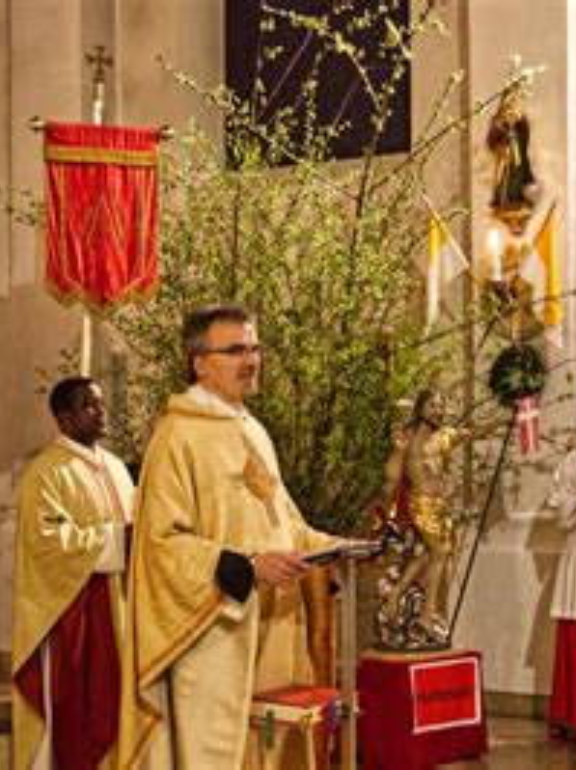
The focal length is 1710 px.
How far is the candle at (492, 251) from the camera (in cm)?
1031.6
